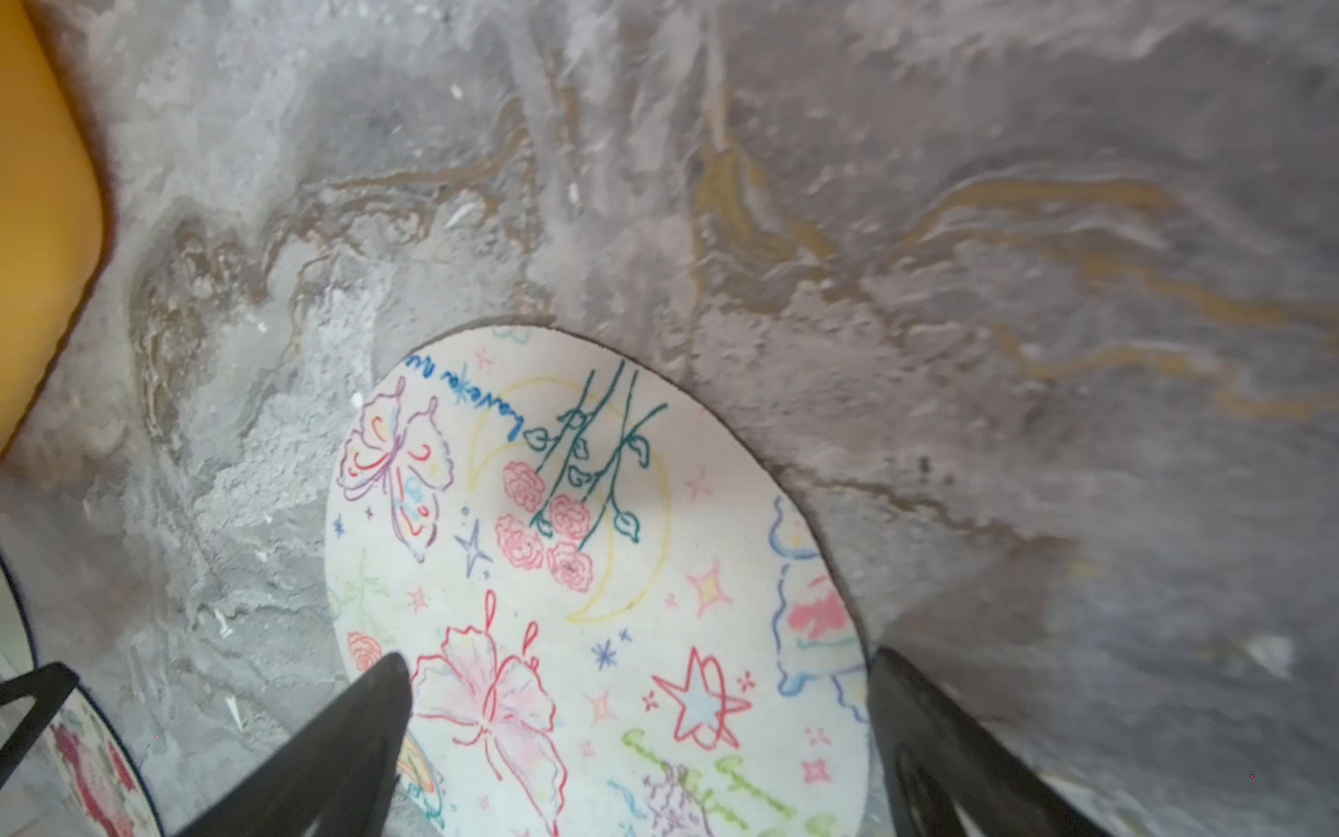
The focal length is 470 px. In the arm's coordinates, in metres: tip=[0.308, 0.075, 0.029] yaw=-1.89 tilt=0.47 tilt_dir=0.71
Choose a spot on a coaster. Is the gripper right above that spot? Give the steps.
Coaster: pixel (569, 547)
Spot straight below the gripper: (681, 621)
Error right in the image ≈ -0.031 m
Error up in the image ≈ 0.012 m
Image right, in the arm's axes = (cos(yaw), sin(yaw)) = (cos(-1.89), sin(-1.89)) = (-0.314, -0.949)
Image up, in the arm's axes = (-sin(yaw), cos(yaw)) = (0.949, -0.314)
Move = error right × image right + error up × image up = -0.031 × (-0.314, -0.949) + 0.012 × (0.949, -0.314) = (0.021, 0.026) m
Target = tip + move = (0.308, 0.075) + (0.021, 0.026) = (0.329, 0.101) m
Distance to move = √(0.021² + 0.026²) = 0.033 m
Lined up (within 0.02 m)? 0.033 ≥ 0.02, so no
